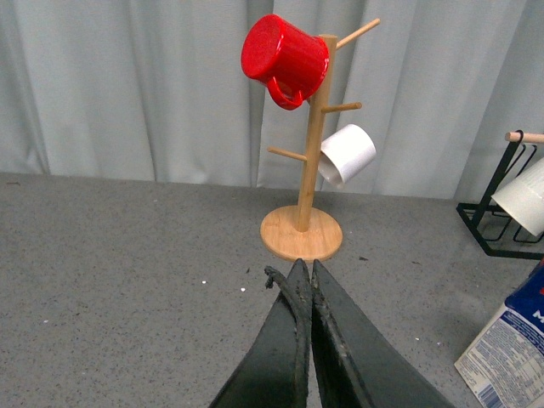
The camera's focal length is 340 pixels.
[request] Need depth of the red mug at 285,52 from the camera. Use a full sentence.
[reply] The camera's distance to the red mug at 285,52 comes out to 32.9 centimeters.
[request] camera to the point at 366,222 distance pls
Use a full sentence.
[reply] The point at 366,222 has a depth from the camera of 58.6 centimeters.
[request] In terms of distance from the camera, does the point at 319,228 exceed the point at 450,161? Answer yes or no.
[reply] no
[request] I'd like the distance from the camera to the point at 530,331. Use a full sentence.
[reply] The picture puts the point at 530,331 at a depth of 29.0 centimeters.
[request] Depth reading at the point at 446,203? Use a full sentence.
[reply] The camera sees the point at 446,203 at a depth of 65.5 centimeters.
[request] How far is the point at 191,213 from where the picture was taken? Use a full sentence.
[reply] The picture puts the point at 191,213 at a depth of 57.3 centimeters.
